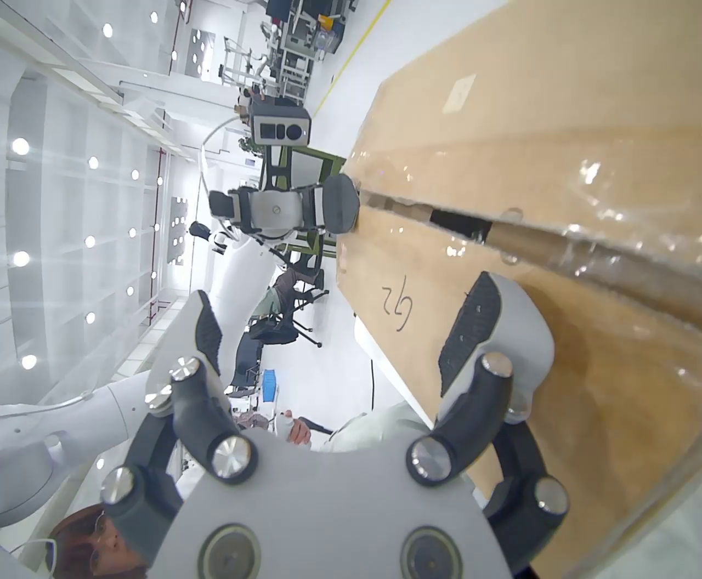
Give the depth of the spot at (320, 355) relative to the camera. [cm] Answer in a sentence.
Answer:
Its depth is about 261 centimeters.
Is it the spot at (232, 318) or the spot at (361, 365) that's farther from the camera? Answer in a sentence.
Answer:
The spot at (361, 365) is the more distant one.
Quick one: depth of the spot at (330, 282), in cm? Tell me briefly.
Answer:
Maybe 265 centimeters.
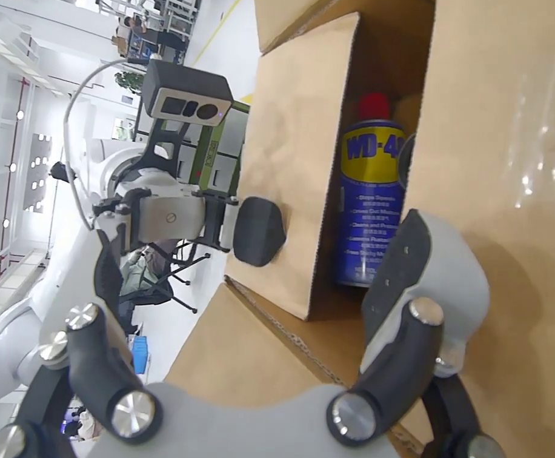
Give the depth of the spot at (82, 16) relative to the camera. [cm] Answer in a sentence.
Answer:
Its depth is about 438 centimeters.
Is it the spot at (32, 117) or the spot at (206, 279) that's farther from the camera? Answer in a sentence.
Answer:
The spot at (32, 117) is the more distant one.
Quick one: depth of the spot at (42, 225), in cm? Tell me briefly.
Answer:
Maybe 572 centimeters.
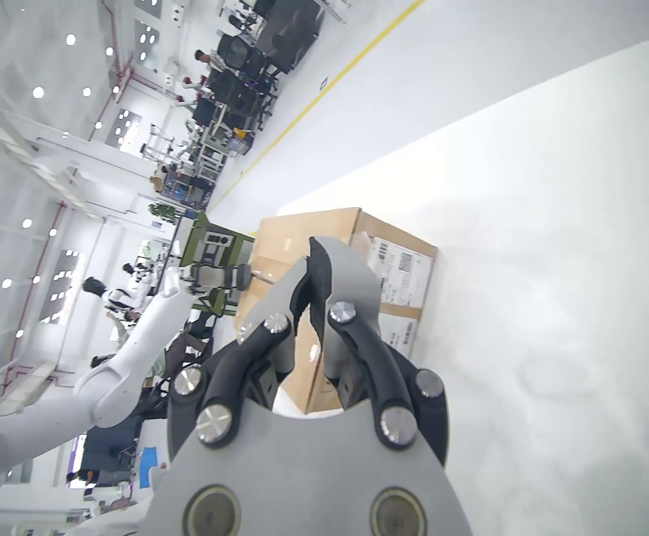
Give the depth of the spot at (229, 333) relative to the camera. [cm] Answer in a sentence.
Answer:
Its depth is about 250 centimeters.
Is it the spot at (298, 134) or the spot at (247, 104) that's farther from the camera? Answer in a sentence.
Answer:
The spot at (247, 104) is the more distant one.
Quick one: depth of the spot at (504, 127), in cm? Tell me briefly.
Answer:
Maybe 31 centimeters.
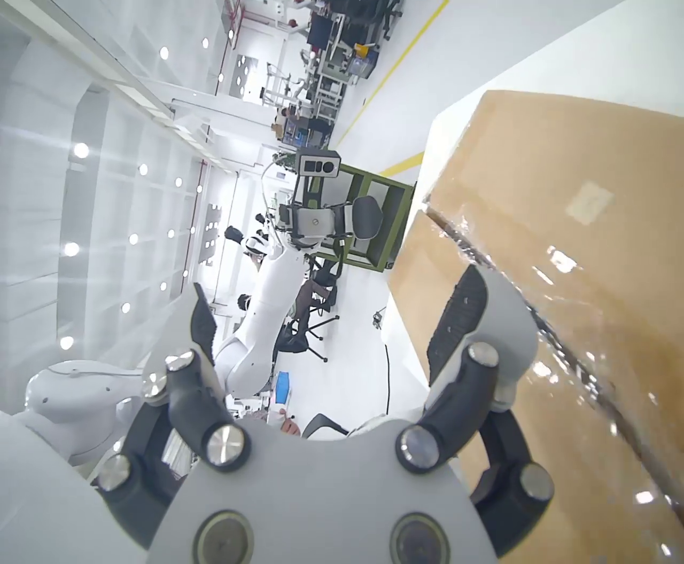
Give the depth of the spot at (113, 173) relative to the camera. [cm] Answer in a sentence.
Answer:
Its depth is about 442 centimeters.
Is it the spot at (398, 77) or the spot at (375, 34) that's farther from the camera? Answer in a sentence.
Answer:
The spot at (375, 34) is the more distant one.
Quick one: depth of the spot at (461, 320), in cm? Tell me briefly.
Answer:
Maybe 8 centimeters.
